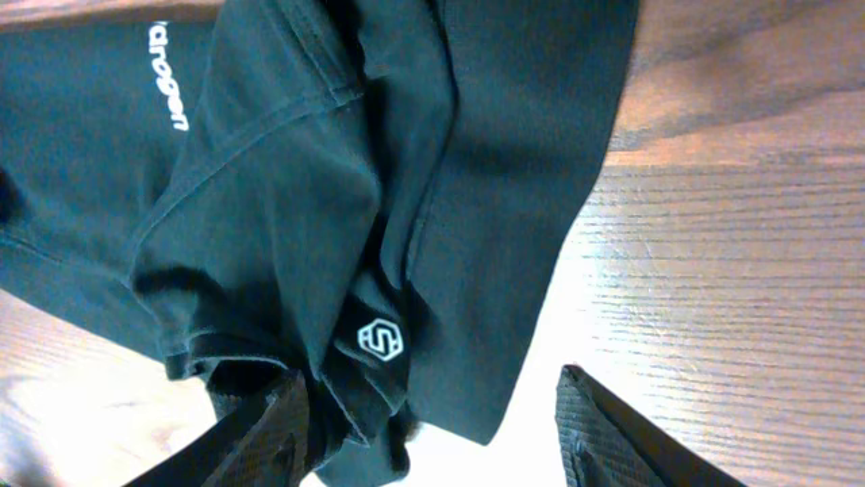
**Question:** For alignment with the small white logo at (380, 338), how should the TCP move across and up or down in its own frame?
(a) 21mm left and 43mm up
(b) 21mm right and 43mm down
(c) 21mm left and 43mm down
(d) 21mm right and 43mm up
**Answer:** c

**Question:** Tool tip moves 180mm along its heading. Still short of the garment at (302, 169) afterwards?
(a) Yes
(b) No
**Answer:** b

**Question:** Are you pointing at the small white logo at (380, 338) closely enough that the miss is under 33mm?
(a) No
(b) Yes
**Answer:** a

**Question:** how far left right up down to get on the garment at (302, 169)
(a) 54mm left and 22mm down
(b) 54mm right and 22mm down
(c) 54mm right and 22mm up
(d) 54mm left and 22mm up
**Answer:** d

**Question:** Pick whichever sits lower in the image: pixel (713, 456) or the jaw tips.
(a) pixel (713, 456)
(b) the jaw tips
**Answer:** a

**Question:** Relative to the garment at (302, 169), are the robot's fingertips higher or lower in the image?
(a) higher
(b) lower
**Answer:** b

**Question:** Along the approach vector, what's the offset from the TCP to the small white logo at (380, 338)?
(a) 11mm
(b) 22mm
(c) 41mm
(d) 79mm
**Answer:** d

